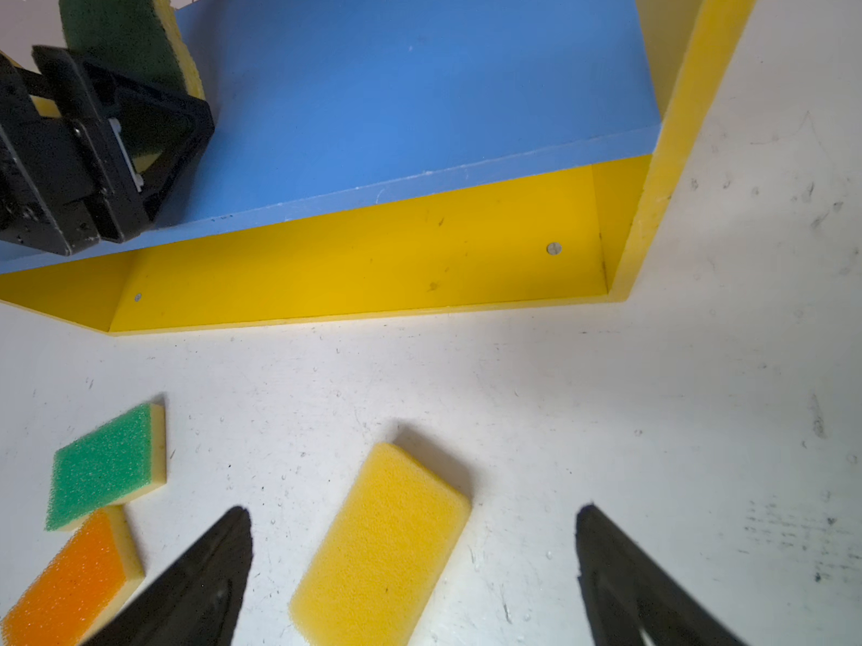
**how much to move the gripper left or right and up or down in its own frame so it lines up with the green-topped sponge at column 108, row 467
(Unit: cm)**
26.5 centimetres left, 17.0 centimetres down

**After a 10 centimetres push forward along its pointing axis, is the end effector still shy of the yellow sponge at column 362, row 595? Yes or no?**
no

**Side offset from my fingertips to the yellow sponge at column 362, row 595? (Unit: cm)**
2.9 centimetres left

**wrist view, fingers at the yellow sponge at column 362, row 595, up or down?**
down

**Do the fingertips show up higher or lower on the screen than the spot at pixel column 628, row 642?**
higher

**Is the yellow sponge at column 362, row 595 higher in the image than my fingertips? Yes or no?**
no

